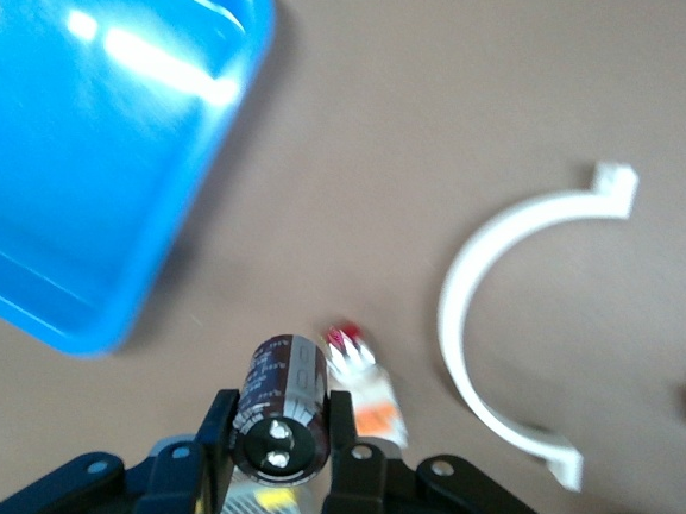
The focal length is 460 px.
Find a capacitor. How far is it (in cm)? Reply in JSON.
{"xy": [279, 436], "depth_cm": 13.3}
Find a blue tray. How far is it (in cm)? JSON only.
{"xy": [87, 88], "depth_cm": 29.8}
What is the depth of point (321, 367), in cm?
16.2
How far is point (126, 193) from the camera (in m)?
0.305
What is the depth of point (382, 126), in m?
0.284
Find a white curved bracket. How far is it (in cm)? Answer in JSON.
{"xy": [610, 195], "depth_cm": 25.8}
